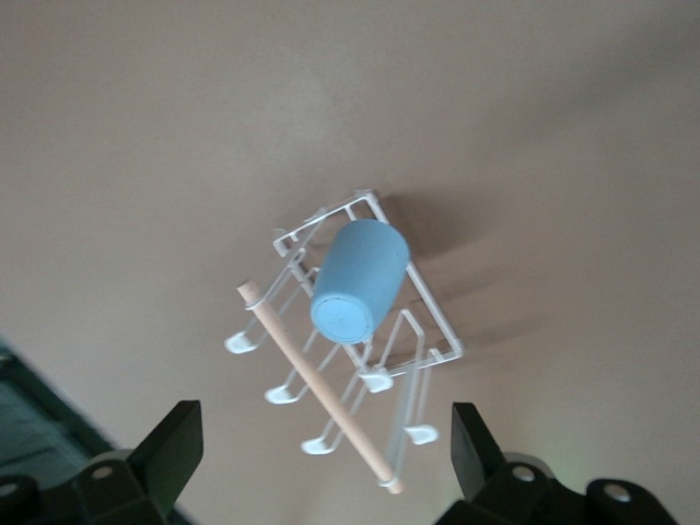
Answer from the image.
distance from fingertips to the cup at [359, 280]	175 mm
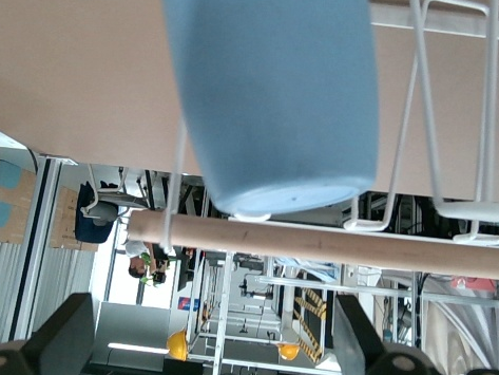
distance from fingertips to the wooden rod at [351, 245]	65 mm
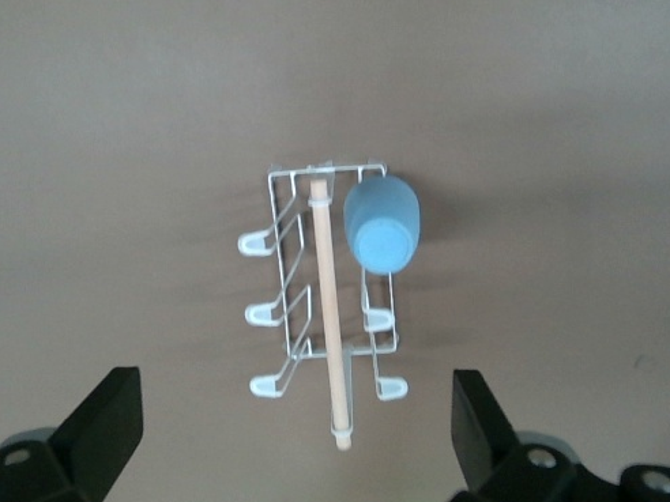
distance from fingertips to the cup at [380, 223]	299 mm
